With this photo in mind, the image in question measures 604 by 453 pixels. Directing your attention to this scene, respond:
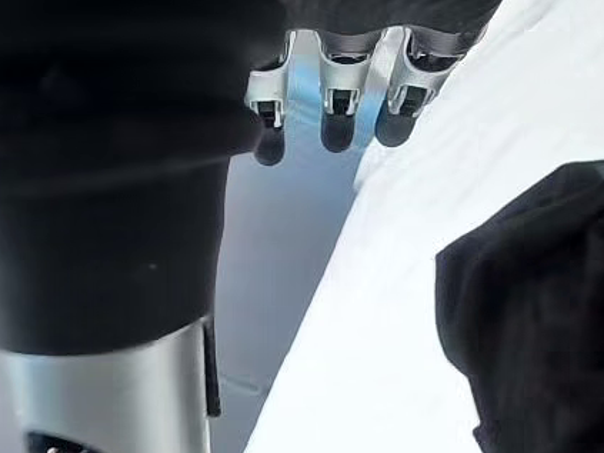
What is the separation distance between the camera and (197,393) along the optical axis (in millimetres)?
71

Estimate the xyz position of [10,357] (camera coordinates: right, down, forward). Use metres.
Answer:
(-0.044, 0.020, 0.063)

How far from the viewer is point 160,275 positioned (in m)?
0.061

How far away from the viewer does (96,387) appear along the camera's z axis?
6.0 centimetres

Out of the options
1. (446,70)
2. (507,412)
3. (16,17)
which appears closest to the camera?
(16,17)

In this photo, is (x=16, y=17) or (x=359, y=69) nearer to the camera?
(x=16, y=17)

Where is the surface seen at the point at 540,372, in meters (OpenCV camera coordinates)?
(0.036, 0.022, 0.066)

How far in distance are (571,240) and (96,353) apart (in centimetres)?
7.4

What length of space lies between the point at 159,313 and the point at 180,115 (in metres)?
0.029

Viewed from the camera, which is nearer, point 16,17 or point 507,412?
point 16,17

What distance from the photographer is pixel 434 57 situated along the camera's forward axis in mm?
130

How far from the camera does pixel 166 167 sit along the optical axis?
0.186 ft

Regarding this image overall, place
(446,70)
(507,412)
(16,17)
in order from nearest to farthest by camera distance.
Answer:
1. (16,17)
2. (507,412)
3. (446,70)

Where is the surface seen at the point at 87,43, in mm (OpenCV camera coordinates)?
(-24, -21, 49)

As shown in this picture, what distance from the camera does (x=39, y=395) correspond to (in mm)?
61

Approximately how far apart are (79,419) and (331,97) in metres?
0.142

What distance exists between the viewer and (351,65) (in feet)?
0.489

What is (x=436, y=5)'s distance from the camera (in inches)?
3.54

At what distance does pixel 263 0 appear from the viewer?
0.206ft

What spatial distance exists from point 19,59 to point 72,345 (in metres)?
0.037

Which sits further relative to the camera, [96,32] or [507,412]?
[507,412]

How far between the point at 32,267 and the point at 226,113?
0.033m
